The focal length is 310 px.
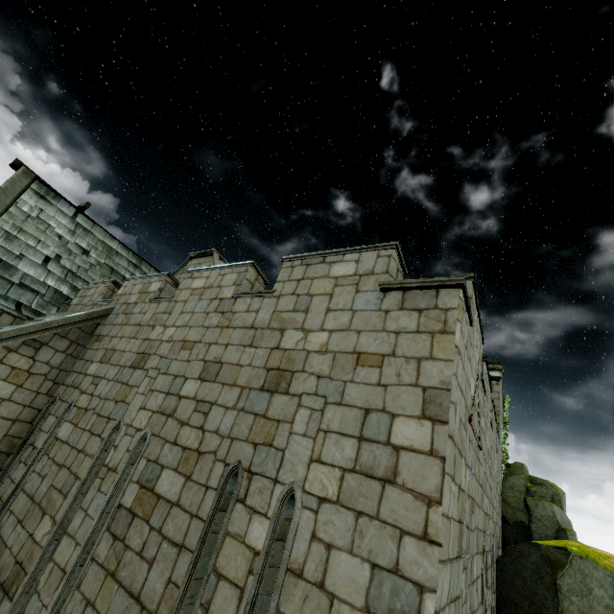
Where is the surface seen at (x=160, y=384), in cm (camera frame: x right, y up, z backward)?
(-287, -152, -602)

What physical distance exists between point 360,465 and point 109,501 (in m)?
4.35

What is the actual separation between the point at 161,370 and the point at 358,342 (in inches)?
166

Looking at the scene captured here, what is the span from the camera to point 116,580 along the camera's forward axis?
4.14 metres

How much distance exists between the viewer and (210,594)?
347cm

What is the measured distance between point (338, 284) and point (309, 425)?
2.30 m

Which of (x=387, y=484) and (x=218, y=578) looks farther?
(x=218, y=578)

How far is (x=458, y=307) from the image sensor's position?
3930 millimetres

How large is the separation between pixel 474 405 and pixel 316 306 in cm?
317

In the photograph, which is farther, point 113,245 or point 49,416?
point 113,245

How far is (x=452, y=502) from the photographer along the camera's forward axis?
3213mm

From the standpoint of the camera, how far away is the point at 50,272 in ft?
38.7

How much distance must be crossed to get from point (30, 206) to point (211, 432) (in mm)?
13663

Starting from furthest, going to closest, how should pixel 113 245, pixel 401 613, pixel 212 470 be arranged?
pixel 113 245 > pixel 212 470 > pixel 401 613

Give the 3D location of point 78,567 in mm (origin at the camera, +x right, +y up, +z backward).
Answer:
(-3438, -3914, -4613)

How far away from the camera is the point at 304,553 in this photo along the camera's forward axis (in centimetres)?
325

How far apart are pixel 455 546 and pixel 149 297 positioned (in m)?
8.18

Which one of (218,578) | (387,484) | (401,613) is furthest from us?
(218,578)

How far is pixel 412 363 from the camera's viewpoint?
3.82 metres

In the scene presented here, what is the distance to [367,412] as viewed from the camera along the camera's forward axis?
376 centimetres

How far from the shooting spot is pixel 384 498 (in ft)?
10.4

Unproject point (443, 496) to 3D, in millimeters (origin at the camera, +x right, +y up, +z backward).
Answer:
(1316, -1824, -2955)
